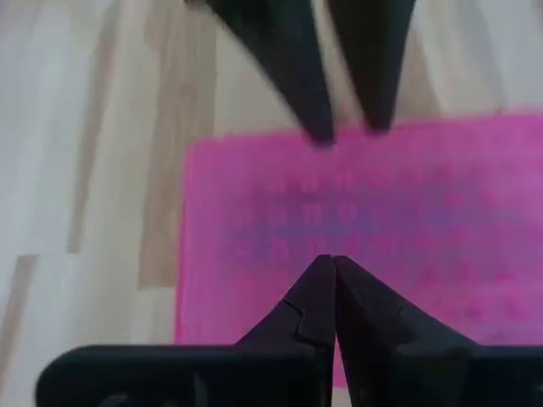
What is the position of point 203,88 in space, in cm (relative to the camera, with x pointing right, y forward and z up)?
(-5.6, 30.7, 9.4)

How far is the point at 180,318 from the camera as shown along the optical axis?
23.9cm

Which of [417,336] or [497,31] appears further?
[497,31]

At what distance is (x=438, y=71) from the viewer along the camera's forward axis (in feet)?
0.94

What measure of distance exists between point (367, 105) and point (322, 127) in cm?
2.9

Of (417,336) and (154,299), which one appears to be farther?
(154,299)

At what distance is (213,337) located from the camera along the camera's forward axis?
0.23m

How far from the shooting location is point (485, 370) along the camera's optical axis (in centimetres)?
3.4

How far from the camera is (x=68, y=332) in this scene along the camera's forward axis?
0.25 m

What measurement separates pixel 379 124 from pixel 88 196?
0.22 meters

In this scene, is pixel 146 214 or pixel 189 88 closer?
pixel 146 214

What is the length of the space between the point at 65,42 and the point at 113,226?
19.4 centimetres

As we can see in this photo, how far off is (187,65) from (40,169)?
0.469 ft

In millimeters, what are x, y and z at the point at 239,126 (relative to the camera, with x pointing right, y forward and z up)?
(-24, 289, 60)

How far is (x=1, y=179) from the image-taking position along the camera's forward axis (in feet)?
0.98

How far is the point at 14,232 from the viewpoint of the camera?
0.28 m

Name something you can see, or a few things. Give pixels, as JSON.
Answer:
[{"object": "lid", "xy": [410, 226]}]

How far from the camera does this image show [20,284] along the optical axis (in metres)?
0.26
